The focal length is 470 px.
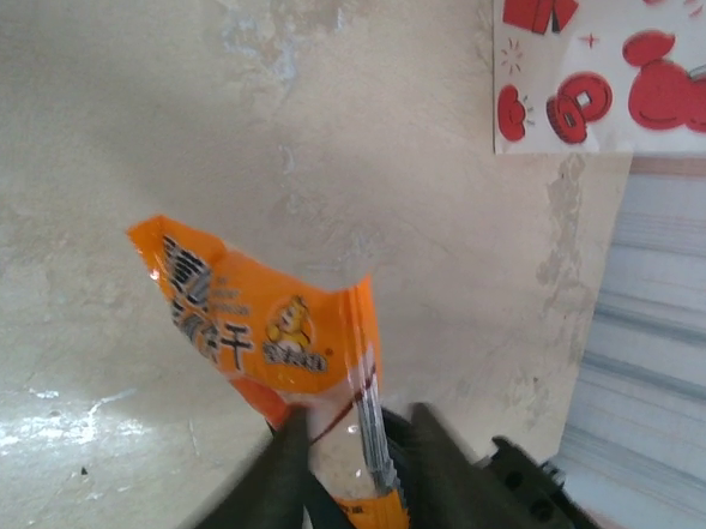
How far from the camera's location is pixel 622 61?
0.910ft

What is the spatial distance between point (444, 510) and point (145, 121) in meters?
0.178

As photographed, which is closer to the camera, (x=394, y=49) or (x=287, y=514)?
(x=287, y=514)

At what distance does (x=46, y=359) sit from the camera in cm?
17.6

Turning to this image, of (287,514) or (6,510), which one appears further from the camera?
(6,510)

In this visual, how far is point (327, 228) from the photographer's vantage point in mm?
264

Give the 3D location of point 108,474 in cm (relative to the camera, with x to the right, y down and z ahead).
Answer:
(-10.7, 9.1, 20.2)

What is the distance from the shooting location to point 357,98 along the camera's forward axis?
0.261 meters

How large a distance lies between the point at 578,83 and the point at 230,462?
1.024 ft

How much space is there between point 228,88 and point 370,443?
0.168 meters

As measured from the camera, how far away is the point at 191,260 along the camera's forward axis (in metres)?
0.128

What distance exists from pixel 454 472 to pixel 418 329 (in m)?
0.278

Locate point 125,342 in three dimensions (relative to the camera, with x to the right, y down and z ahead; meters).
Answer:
(-0.096, 0.033, 0.196)

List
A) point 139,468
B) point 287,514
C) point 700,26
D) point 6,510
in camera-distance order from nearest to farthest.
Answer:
1. point 287,514
2. point 6,510
3. point 139,468
4. point 700,26

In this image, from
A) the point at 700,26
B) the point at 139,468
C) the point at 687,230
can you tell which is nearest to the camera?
the point at 139,468

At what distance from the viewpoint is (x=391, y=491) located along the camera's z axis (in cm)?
10.7

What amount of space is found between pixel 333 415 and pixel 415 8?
262mm

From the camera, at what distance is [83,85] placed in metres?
0.167

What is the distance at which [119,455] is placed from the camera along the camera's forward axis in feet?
0.667

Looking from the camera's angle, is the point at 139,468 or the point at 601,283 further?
the point at 601,283

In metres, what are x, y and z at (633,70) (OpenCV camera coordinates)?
(0.168, -0.116, 0.276)

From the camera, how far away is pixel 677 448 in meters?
0.613

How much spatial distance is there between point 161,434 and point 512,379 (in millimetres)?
376
